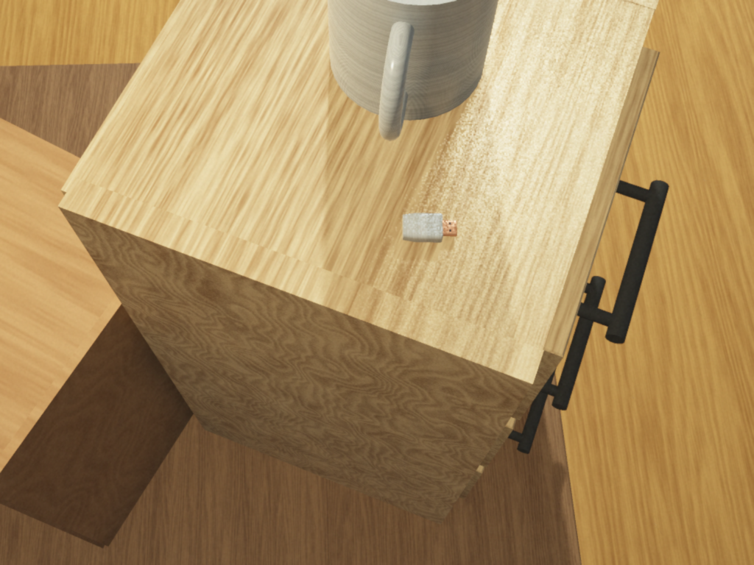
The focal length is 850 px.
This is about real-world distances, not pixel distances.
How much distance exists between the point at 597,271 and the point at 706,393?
28.9 centimetres

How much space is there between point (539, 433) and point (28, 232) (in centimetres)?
48.6

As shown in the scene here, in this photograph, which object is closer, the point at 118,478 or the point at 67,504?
the point at 67,504

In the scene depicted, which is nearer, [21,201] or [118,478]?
[21,201]

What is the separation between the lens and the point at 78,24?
5.862 feet

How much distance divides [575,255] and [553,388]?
0.639 feet

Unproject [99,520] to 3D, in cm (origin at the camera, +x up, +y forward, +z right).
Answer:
(-19.7, 70.0, -22.9)

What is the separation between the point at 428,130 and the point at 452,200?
0.136 ft

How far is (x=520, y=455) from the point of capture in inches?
31.22

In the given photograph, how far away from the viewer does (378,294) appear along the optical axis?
1.272ft

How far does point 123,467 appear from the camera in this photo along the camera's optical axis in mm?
694

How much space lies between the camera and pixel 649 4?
0.462 m

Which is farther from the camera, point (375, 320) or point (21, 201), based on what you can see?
point (21, 201)

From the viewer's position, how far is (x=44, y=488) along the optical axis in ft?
1.881

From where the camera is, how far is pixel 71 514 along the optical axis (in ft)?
2.092

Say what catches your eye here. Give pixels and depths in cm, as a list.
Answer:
- plug (427,227): 39.5 cm

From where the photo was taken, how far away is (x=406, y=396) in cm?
46.0

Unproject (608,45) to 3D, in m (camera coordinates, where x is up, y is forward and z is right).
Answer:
(0.126, 0.450, 0.123)
